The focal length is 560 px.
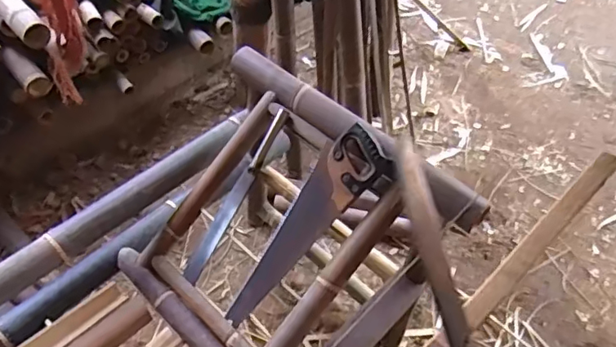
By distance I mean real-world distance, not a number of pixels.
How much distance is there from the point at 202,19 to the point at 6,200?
0.857 m

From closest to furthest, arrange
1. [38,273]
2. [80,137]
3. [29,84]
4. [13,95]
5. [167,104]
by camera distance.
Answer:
[38,273], [29,84], [13,95], [80,137], [167,104]

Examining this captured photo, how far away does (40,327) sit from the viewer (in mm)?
1107

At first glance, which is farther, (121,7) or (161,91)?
(161,91)

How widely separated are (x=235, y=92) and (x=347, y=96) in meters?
0.501

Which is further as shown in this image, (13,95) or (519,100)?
(519,100)

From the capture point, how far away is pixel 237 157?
4.101 ft

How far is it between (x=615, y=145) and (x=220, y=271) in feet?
4.654

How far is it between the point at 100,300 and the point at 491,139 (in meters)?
1.394

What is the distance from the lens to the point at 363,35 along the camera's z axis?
1592 mm

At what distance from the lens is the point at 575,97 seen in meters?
2.144

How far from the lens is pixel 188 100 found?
6.482 feet

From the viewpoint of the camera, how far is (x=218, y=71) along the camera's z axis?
2.080 meters

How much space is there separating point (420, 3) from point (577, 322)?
1.470 meters

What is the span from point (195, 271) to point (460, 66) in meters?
1.468

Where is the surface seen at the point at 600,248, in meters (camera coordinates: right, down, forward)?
(0.849, 0.218, 1.697)

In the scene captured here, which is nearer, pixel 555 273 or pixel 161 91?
pixel 555 273

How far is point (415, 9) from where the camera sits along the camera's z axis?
244.2 centimetres

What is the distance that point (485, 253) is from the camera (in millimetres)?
1676

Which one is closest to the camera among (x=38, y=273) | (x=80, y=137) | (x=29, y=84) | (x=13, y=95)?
(x=38, y=273)

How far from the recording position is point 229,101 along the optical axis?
1.980 m

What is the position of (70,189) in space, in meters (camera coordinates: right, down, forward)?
(-0.709, 0.046, 1.613)

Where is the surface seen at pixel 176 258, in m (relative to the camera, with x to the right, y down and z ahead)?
(-0.384, 0.247, 1.603)
